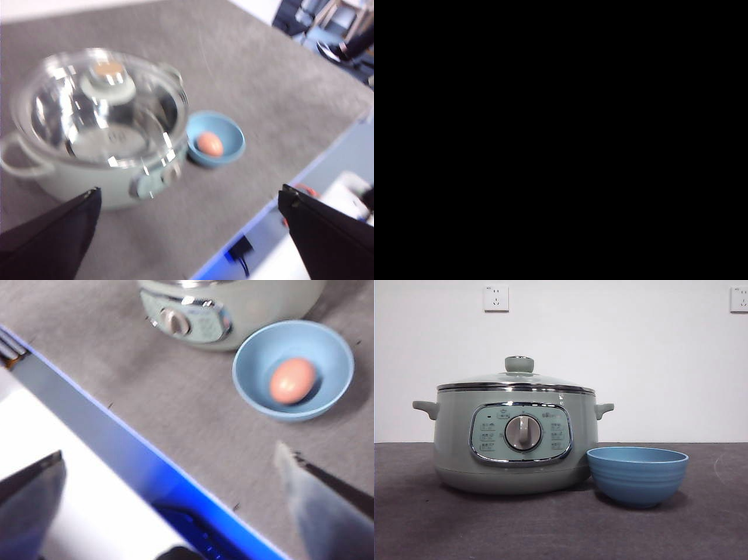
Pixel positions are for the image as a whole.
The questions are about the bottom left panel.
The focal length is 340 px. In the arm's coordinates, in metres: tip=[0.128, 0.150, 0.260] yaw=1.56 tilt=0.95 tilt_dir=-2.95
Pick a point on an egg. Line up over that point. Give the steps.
Egg: pixel (293, 380)
Spot straight below the gripper: (237, 548)
Error right in the picture ~ 0.078 m
Error up in the picture ~ 0.160 m
Picture right, in the arm's axes = (cos(yaw), sin(yaw)) = (cos(1.56), sin(1.56)) = (0.011, 1.000)
Picture up, in the arm's axes = (-sin(yaw), cos(yaw)) = (-1.000, 0.011)
Move = error right * picture right + error up * picture up = 0.078 * (0.011, 1.000) + 0.160 * (-1.000, 0.011) = (-0.159, 0.080) m
New position = tip + move = (0.128, 0.150) + (-0.159, 0.080) = (-0.031, 0.230) m
Distance to move = sqrt((-0.159)**2 + 0.080**2) = 0.178 m
Lined up before the move (within 0.02 m)? 0.178 >= 0.02, so no
